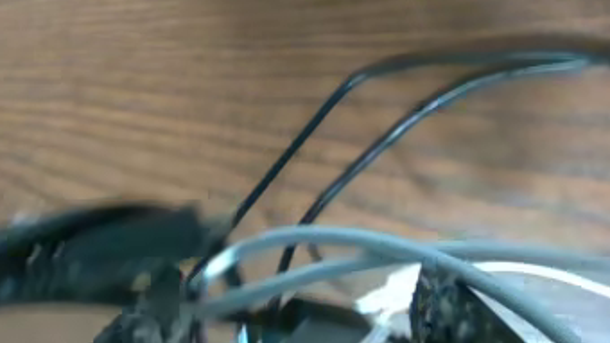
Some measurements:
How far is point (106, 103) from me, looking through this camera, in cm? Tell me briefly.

The camera sees point (106, 103) at a depth of 34.3 cm.

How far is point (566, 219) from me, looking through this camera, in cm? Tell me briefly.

The camera sees point (566, 219) at a depth of 21.2 cm.

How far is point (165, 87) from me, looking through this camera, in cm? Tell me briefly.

The camera sees point (165, 87) at a depth of 31.6 cm.

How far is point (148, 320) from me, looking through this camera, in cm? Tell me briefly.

The camera sees point (148, 320) at a depth of 8.4 cm.

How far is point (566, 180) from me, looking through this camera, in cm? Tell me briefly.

The camera sees point (566, 180) at a depth of 21.1 cm.

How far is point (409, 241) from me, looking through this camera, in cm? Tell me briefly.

The camera sees point (409, 241) at a depth of 24.2 cm.

